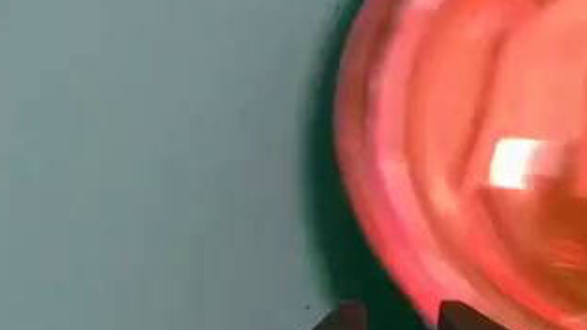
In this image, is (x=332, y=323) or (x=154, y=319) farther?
(x=154, y=319)

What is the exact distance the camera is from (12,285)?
0.732 ft

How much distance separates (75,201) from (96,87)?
55mm

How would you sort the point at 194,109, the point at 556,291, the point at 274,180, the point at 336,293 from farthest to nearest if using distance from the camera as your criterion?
the point at 194,109 → the point at 274,180 → the point at 336,293 → the point at 556,291

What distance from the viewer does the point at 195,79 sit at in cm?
24.8

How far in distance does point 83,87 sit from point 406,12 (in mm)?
149

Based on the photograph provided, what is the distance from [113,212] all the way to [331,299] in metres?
0.09

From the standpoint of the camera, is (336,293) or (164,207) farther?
(164,207)

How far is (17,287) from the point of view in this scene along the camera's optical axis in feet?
0.73

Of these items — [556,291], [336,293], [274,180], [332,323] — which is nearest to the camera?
[332,323]

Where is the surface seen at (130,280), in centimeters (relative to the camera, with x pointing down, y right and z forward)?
(3.9, -5.5, 20.7)

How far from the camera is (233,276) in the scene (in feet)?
0.64

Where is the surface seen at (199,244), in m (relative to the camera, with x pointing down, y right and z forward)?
(0.027, -0.031, 0.205)

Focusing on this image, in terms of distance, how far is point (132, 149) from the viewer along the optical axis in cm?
24.0

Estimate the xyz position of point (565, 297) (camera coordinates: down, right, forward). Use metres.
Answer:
(0.031, 0.064, 0.136)

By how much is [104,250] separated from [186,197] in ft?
0.11

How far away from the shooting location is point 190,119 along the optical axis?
9.36 inches

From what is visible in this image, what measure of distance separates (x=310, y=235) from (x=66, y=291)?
89 mm

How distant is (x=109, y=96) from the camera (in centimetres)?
26.0

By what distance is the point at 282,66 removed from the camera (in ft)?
0.78

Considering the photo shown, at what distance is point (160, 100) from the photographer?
0.25 m

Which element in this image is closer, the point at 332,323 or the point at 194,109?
the point at 332,323

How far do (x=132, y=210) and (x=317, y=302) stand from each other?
3.23 inches
